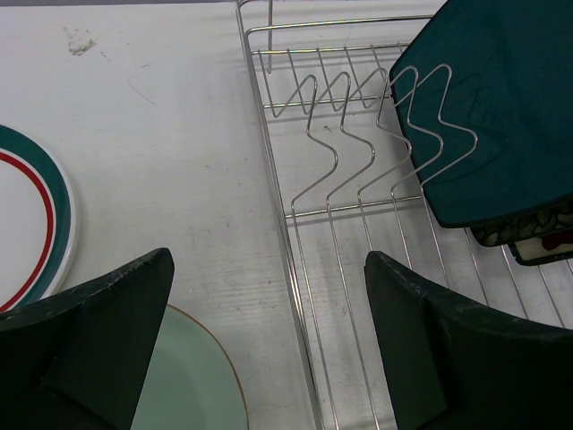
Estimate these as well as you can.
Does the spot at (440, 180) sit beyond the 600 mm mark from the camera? no
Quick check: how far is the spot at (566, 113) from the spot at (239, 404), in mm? Looks like 293 mm.
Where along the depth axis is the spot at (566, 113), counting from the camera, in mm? It's 218 mm away.
